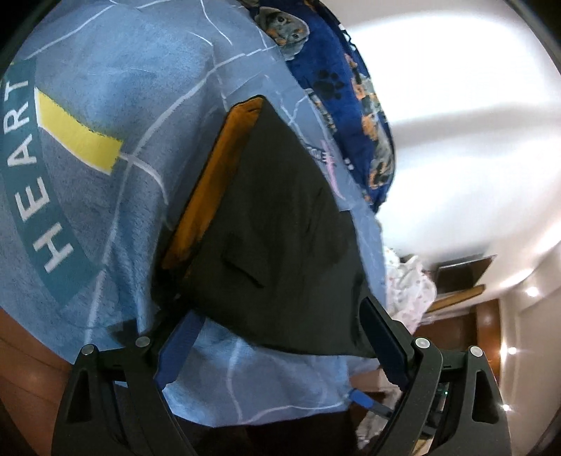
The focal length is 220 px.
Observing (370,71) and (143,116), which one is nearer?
(143,116)

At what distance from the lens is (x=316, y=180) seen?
208 millimetres

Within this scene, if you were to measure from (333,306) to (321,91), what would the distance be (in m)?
0.421

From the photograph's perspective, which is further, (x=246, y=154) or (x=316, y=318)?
(x=316, y=318)

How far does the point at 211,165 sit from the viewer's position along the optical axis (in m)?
0.126

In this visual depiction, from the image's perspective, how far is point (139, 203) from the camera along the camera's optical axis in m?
0.077

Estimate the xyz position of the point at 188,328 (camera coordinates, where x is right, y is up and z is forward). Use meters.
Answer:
(-0.044, -0.043, 0.088)

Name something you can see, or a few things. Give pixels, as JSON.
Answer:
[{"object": "fuzzy blue blanket", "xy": [116, 81]}]

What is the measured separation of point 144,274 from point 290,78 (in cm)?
42.3

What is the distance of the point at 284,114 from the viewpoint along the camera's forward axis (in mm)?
283

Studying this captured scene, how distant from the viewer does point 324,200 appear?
23.3 cm

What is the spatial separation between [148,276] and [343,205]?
1.318ft

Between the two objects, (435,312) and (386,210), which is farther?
(435,312)

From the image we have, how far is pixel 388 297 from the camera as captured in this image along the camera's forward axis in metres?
1.202

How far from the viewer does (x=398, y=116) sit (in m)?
0.581

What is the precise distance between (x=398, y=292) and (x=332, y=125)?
1211 mm

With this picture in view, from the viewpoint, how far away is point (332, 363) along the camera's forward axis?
10.23 inches

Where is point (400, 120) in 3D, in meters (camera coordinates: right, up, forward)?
(0.418, 0.411, 0.589)
